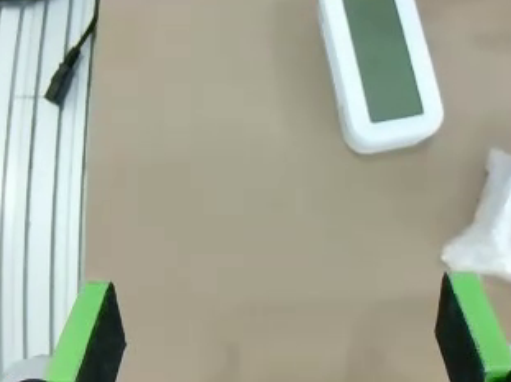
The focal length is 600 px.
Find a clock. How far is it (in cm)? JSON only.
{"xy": [378, 56], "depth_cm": 42.5}
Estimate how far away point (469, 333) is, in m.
0.110
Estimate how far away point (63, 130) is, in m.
0.598
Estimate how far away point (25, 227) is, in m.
0.575
